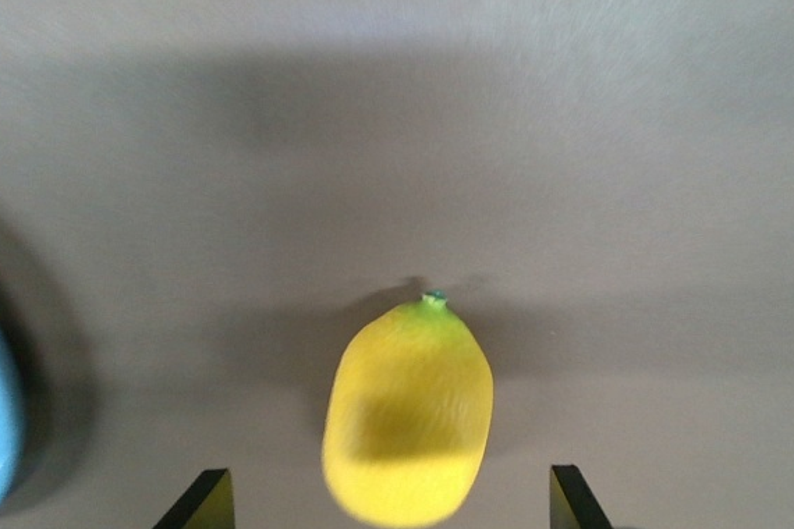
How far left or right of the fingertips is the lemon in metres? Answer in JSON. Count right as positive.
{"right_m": 0.005}
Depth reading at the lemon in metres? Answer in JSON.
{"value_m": 0.181}
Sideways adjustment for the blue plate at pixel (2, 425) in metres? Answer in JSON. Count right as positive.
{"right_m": -0.163}
